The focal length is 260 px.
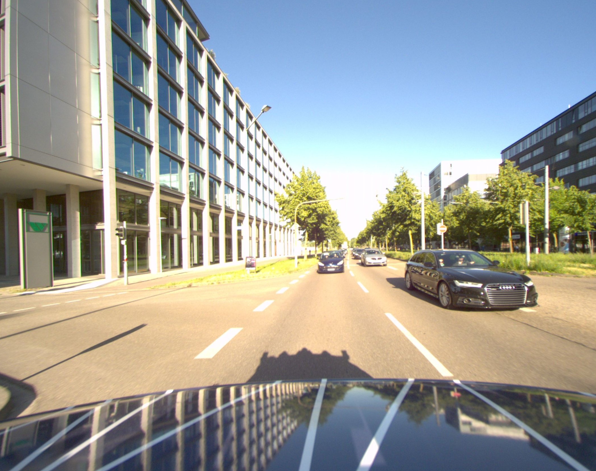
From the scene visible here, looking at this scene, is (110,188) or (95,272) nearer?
(110,188)

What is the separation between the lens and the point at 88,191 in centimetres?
2267

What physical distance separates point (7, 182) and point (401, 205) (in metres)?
31.9

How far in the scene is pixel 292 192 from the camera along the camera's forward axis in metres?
29.4

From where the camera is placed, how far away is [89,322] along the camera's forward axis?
7.04 m

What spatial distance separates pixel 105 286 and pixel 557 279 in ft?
74.7

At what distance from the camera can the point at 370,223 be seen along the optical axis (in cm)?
5922

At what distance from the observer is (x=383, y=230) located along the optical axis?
158ft

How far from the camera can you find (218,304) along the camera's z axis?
8.51 meters

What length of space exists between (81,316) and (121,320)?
5.33ft

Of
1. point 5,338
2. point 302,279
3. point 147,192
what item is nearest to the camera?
point 5,338

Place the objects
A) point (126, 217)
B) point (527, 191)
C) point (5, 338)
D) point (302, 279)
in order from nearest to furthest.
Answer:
point (5, 338) < point (302, 279) < point (527, 191) < point (126, 217)

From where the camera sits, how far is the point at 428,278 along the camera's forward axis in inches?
261

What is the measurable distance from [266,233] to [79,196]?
37105 mm

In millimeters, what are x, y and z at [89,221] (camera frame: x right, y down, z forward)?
(-16546, -1044, 22820)

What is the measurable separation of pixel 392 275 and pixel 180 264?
85.0ft

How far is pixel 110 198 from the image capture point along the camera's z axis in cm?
1896

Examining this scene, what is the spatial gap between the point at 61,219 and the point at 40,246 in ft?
38.4

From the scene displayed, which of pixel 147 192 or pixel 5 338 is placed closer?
pixel 5 338

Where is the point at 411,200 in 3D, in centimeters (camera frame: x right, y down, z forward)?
(1373, -419, 2986)

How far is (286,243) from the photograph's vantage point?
67.1 meters

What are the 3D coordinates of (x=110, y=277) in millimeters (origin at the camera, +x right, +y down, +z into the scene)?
(-12367, 2913, 18613)

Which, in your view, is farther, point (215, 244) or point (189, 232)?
point (215, 244)
